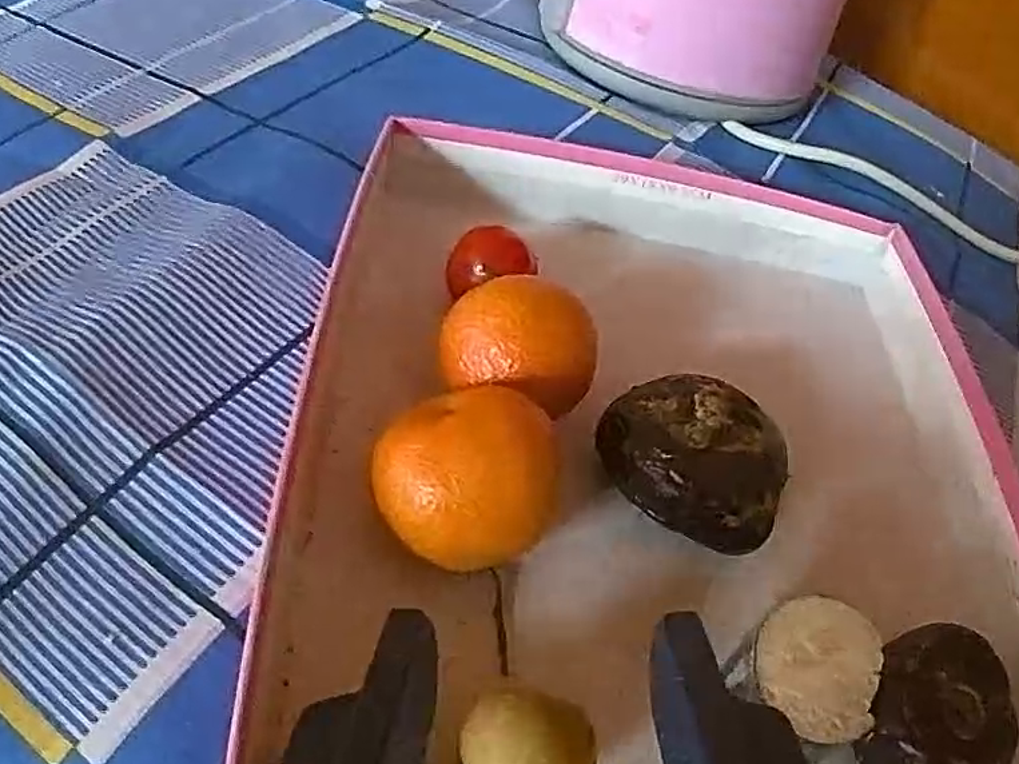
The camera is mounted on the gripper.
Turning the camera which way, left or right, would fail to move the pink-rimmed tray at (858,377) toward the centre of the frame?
Left.
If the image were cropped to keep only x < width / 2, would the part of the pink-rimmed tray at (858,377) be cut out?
Yes.
